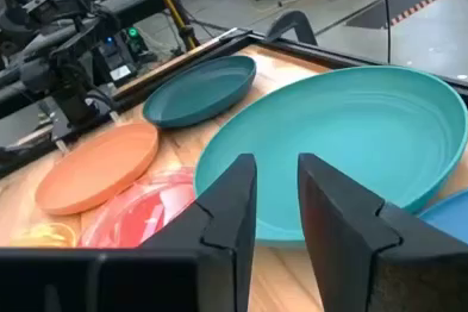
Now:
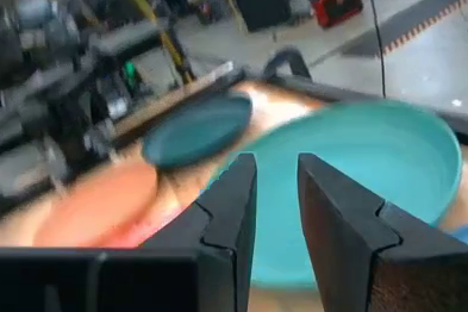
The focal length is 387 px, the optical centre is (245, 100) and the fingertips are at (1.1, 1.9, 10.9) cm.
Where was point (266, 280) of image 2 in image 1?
[265, 236]
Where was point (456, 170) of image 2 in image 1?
[462, 136]
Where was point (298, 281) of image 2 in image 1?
[294, 238]
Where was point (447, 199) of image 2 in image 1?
[450, 163]
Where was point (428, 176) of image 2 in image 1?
[433, 141]
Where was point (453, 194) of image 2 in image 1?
[457, 159]
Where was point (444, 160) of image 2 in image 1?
[450, 125]
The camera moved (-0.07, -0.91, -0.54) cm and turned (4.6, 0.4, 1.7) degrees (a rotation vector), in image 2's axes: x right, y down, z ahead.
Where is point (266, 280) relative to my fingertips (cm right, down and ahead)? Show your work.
Match in image 1: (265, 236)
Lens distortion: small
With the camera's turn undone = (265, 236) rotated by (-4.6, -0.4, -1.7) degrees = (268, 271)
Shift in y = 271 − 280 = -9 px, too small to triangulate
Depth ≈ 29.4 cm
Right of the camera = (x − centre x) × depth ÷ focal length = (266 − 245) × 29.4 ÷ 387 = 1.6 cm
Down from the camera = (y − centre y) × depth ÷ focal length = (280 − 100) × 29.4 ÷ 387 = 13.7 cm
Offset = (right, down, depth) − fingertips = (1.6, 13.7, 29.4) − (1.1, 1.9, 10.9) = (0.5, 11.8, 18.5) cm
Between the fingers? no
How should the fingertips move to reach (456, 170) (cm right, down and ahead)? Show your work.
Match in image 1: (462, 136)
Lens distortion: small
With the camera's turn undone = (462, 136) rotated by (-4.6, -0.4, -1.7) degrees = (462, 161)
Shift in y = 161 − 170 = -9 px, too small to triangulate
Depth ≈ 28.7 cm
Right of the camera ≈ 15.8 cm
Down from the camera ≈ 5.2 cm
Offset = (right, down, depth) − fingertips = (15.8, 5.2, 28.7) − (1.1, 1.9, 10.9) = (14.7, 3.3, 17.8) cm
Between the fingers? no
